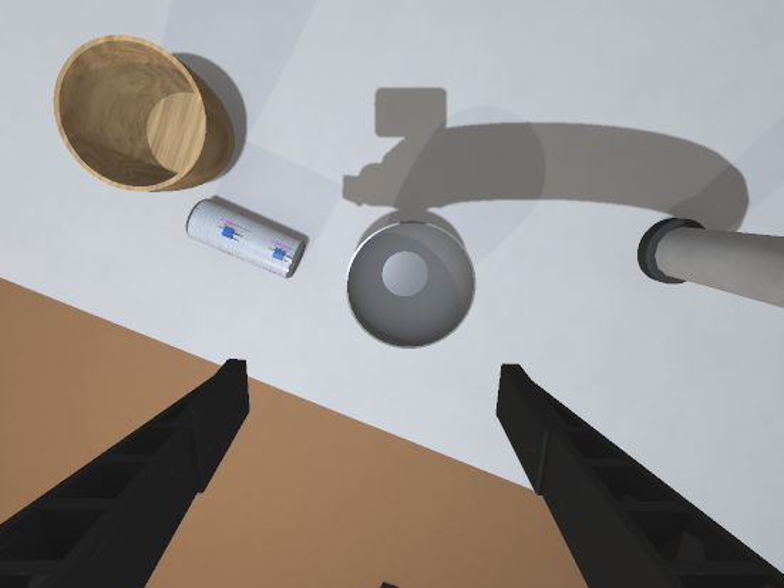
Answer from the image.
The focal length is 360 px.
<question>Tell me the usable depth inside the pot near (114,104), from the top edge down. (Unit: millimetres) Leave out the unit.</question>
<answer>109</answer>
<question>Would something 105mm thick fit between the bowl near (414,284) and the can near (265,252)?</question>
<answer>no</answer>
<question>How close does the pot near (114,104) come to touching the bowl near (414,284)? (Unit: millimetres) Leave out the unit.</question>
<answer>177</answer>
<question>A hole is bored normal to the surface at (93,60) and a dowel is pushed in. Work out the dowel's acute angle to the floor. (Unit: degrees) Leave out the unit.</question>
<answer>1</answer>
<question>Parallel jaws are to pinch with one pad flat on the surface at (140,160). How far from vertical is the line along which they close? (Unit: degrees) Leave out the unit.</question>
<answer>78</answer>
